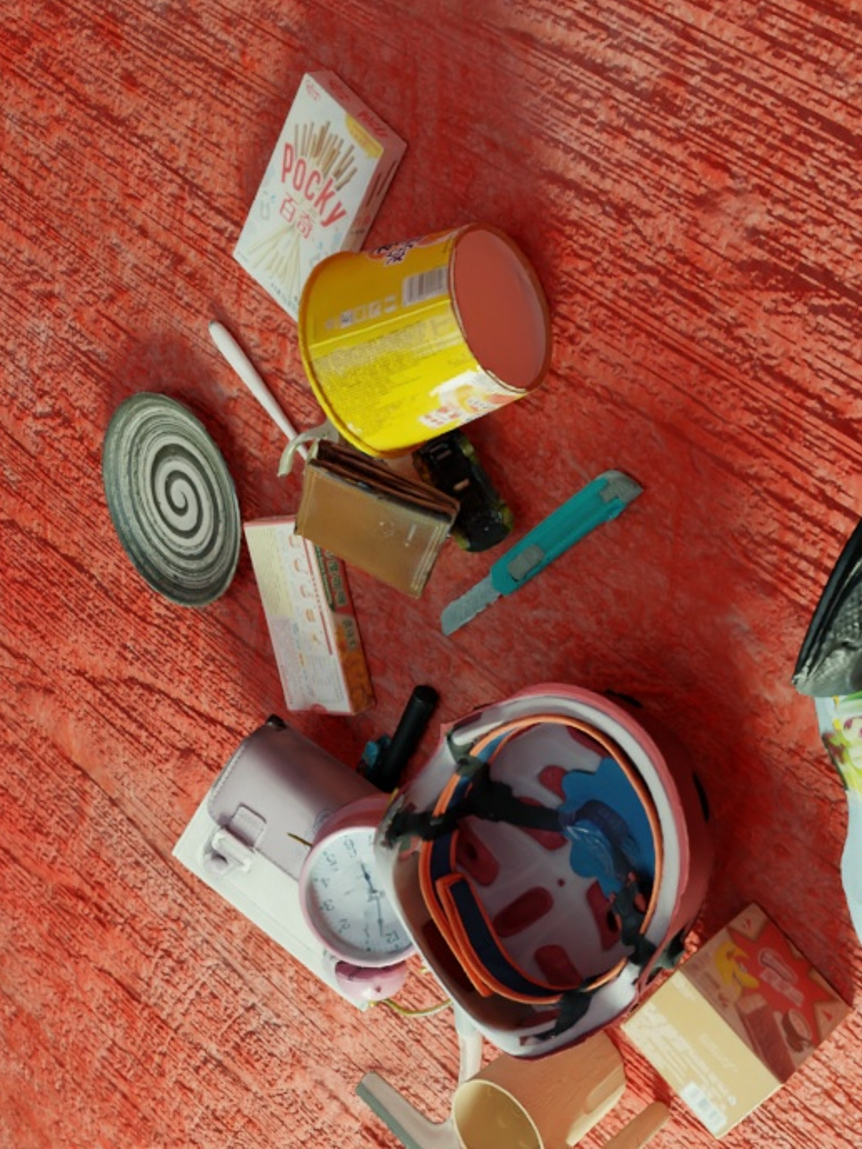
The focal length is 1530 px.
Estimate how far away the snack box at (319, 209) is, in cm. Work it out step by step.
Edges: (360, 99), (270, 297)
Physical size ≈ 15.0 cm
Size in pixels = √((360 − 270)² + (297 − 99)²) = 217 px
Depth = focal length × physical size ÷ size in pixels = 1530 × 15.0 ÷ 217 = 105.8 cm
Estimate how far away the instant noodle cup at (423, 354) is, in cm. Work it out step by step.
Edges: (304, 370), (548, 309)
Physical size ≈ 15.7 cm
Size in pixels = √((548 − 304)² + (370 − 309)²) = 252 px
Depth = focal length × physical size ÷ size in pixels = 1530 × 15.7 ÷ 252 = 95.3 cm
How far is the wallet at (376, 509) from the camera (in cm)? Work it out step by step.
Edges: (304, 461), (448, 537)
Physical size ≈ 10.8 cm
Size in pixels = √((448 − 304)² + (537 − 461)²) = 163 px
Depth = focal length × physical size ÷ size in pixels = 1530 × 10.8 ÷ 163 = 101.4 cm
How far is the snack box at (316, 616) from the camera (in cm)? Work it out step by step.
Edges: (284, 517), (335, 714)
Physical size ≈ 15.7 cm
Size in pixels = √((335 − 284)² + (714 − 517)²) = 203 px
Depth = focal length × physical size ÷ size in pixels = 1530 × 15.7 ÷ 203 = 118.3 cm
